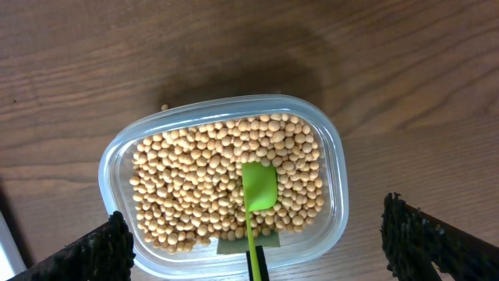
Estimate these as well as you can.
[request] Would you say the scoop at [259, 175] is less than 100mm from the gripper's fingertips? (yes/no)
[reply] yes
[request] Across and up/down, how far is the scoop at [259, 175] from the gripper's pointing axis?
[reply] right by 8mm and down by 24mm
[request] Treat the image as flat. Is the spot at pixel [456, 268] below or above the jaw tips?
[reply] below
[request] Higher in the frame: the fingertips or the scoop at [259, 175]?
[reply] the scoop at [259, 175]
